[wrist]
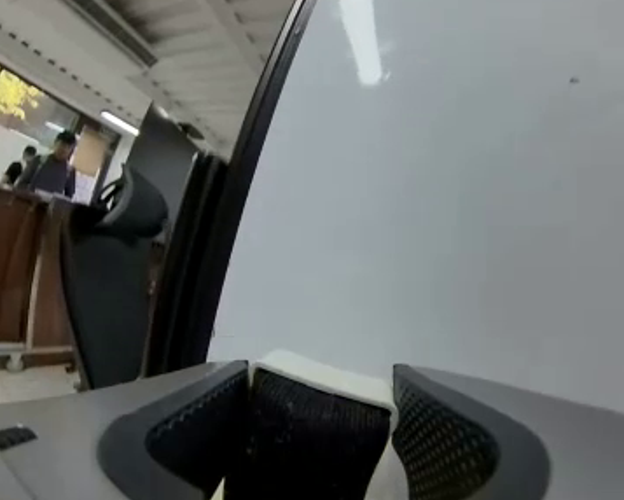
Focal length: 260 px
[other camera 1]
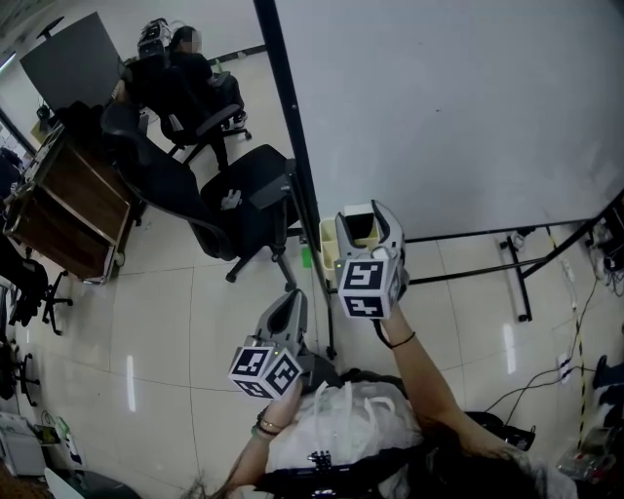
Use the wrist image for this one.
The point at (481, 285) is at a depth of 11.5 cm.
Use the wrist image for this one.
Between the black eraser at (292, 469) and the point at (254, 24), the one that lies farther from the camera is the point at (254, 24).
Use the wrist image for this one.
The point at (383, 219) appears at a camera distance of 13.3 cm.
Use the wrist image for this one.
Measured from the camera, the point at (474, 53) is 12.9 cm away.
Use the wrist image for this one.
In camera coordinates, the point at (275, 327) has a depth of 14.1 cm.
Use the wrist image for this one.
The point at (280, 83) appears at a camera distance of 16.2 cm.
